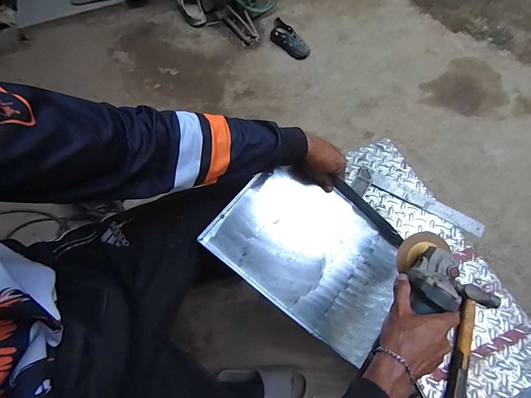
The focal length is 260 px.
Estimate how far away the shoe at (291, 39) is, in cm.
143.9
